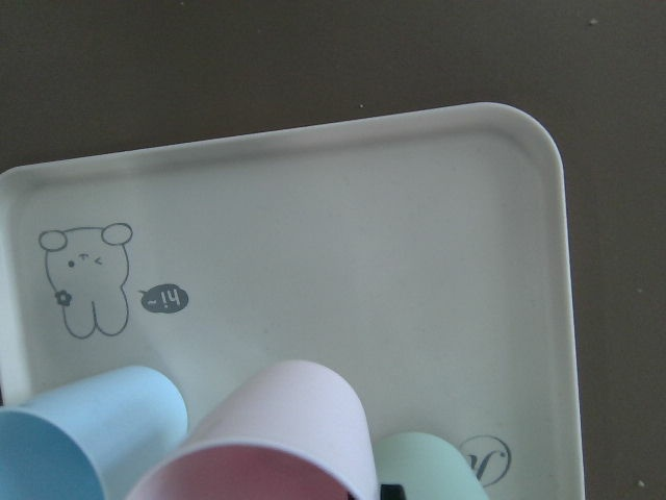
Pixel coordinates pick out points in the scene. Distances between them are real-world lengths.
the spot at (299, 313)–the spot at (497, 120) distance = 0.134 metres.
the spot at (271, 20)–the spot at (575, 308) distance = 0.204 metres.
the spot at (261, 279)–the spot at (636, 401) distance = 0.189 metres.
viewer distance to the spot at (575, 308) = 0.225 metres.
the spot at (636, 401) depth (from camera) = 0.223 metres.
